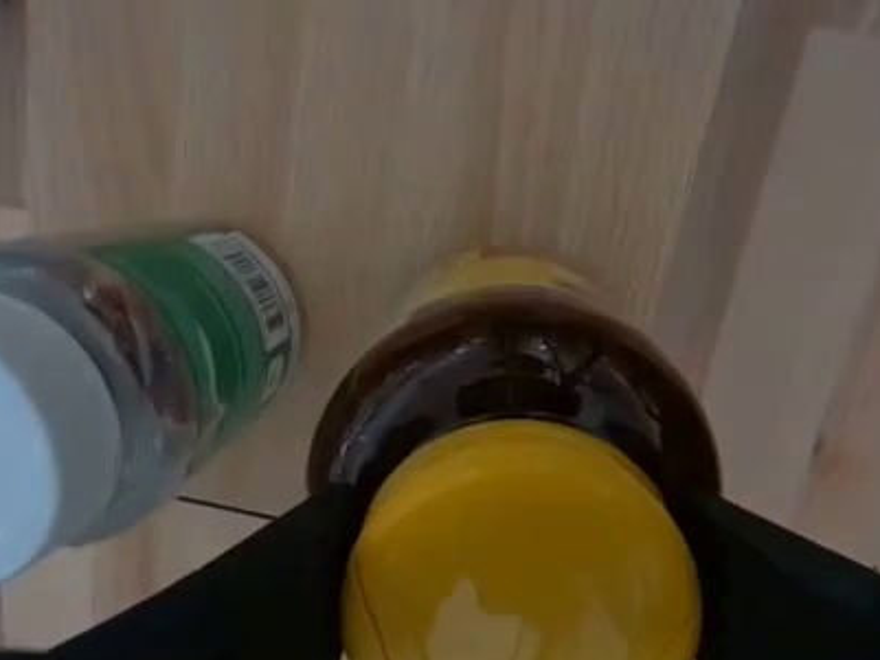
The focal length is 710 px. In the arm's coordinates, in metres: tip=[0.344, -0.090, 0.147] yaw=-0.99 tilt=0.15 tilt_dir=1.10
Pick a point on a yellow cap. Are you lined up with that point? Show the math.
Yellow cap: pixel (523, 595)
Going straight down, the gripper lands at: (522, 525)
Gap right in the picture ≈ 0.001 m
Gap up in the picture ≈ 0.001 m
Picture right, in the arm's axes = (cos(yaw), sin(yaw)) = (cos(-0.99), sin(-0.99)) = (0.549, -0.836)
Picture up, in the arm's axes = (-sin(yaw), cos(yaw)) = (0.836, 0.549)
Move = gap right × picture right + gap up × picture up = 0.001 × (0.549, -0.836) + 0.001 × (0.836, 0.549) = (0.001, 0.000) m
Target = tip + move = (0.344, -0.090) + (0.001, 0.000) = (0.345, -0.090) m
Length of the move = √(0.001² + 0.000²) = 0.001 m
Lined up (within 0.02 m)? 0.001 < 0.02, so yes
